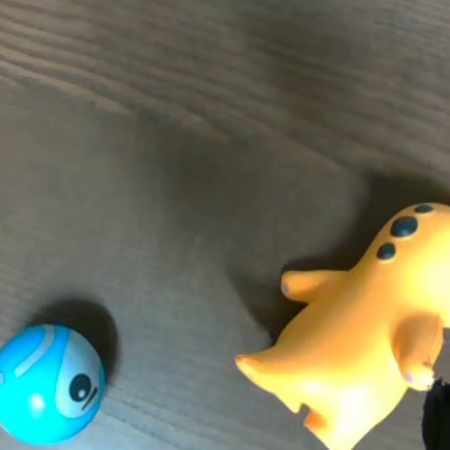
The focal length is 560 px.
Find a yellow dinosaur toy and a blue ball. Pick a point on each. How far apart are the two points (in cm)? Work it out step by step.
Yellow dinosaur toy: at (353, 351), depth: about 25.7 cm
Blue ball: at (46, 380), depth: about 26.1 cm
Difference across the image: about 14.4 cm
Depth difference = 26.1 - 25.7 = 0.4 cm
Total distance = sqrt(difference across the image^2 + depth difference^2) = sqrt(14.4^2 + 0.4^2) = 14.4 cm
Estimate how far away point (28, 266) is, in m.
0.33
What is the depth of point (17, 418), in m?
0.26
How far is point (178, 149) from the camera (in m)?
0.34
